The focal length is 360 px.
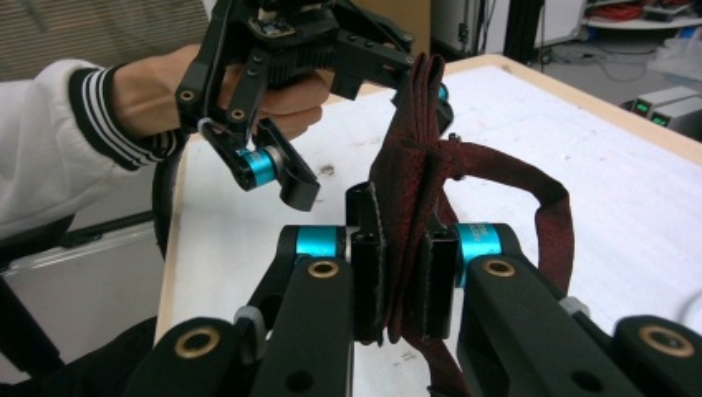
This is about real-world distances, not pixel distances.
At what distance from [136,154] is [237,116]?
0.535 ft

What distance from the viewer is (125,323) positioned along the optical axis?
44.58 inches

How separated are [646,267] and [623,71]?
93.85 inches

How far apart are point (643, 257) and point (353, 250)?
0.990 feet

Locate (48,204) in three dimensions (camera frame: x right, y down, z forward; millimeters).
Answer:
(-239, 5, 282)

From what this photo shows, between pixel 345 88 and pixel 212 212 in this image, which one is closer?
pixel 345 88

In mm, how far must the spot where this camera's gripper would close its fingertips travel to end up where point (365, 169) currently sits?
309

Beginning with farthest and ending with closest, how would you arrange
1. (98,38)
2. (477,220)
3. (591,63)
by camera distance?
(98,38) → (591,63) → (477,220)

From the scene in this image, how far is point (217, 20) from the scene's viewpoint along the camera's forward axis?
17.5 cm

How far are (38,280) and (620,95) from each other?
276.9cm

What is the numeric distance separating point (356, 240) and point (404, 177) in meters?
0.019

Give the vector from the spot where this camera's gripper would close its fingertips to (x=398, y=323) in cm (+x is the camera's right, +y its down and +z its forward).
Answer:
(0.3, 2.6, -2.0)

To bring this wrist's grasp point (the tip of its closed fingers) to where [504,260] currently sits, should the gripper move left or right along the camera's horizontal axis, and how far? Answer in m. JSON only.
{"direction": "right", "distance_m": 0.022}

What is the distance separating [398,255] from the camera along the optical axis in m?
0.086

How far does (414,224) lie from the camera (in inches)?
3.41

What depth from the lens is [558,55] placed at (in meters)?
2.379

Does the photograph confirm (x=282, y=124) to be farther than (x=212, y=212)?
No

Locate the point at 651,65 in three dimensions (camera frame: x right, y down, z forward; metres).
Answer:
(1.741, -0.769, 2.071)

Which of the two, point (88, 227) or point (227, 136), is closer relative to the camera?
point (227, 136)

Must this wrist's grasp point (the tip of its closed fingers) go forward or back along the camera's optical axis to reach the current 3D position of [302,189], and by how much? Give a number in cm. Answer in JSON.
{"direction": "forward", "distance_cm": 3.8}

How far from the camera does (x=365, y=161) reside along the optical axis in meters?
0.431

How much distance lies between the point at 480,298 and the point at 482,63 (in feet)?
2.301

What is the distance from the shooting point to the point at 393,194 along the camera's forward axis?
0.297 ft

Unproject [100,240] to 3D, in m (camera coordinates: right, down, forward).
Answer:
(-1.023, 0.175, 1.456)

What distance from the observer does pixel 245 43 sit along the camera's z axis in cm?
18.4

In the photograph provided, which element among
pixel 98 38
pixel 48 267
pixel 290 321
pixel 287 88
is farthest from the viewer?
pixel 98 38

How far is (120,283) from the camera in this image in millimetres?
1269
